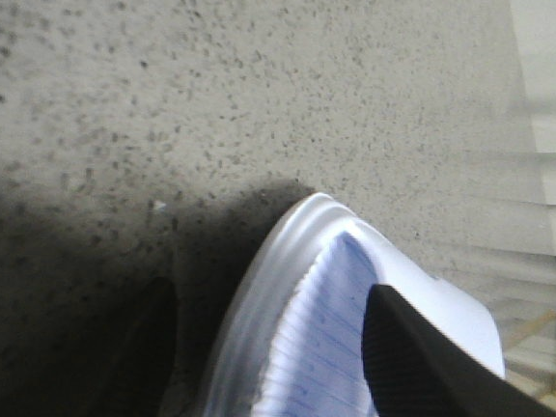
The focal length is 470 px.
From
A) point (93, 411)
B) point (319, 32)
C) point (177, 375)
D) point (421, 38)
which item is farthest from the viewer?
point (421, 38)

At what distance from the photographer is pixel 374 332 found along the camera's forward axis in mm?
108

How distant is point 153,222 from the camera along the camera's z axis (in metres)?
0.12

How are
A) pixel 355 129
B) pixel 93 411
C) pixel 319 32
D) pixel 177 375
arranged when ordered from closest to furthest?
pixel 93 411 → pixel 177 375 → pixel 319 32 → pixel 355 129

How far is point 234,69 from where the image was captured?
140 mm

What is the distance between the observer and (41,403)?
0.07m

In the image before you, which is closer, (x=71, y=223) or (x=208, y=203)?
(x=71, y=223)

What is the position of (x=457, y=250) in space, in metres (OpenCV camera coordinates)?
(0.127, 0.029, 0.342)

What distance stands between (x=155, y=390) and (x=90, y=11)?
8.2cm

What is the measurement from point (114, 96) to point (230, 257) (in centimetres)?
6.1

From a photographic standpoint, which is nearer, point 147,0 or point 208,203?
point 147,0

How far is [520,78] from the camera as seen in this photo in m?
0.46

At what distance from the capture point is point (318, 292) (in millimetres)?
137

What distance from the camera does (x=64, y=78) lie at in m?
0.10

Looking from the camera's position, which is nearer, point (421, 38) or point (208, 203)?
point (208, 203)

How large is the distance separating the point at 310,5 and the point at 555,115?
0.46 m

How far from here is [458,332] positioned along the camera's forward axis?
17.3 cm

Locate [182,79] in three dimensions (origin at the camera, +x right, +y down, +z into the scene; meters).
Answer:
(-0.025, -0.034, 0.125)

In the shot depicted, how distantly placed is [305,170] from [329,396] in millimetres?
77

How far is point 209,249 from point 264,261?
0.84 inches

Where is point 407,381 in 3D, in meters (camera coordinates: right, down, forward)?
(0.024, 0.032, 0.090)

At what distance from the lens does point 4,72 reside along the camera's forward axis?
0.296 feet

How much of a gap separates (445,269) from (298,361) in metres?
0.22
